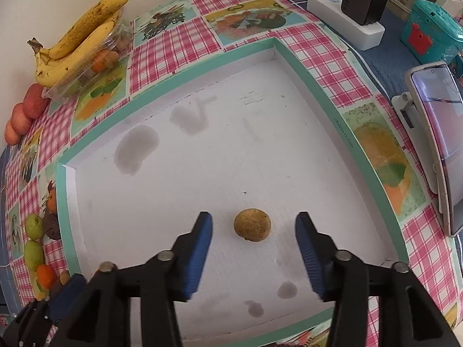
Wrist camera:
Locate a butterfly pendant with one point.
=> No butterfly pendant in view, so I can't say.
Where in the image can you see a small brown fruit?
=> <252, 224>
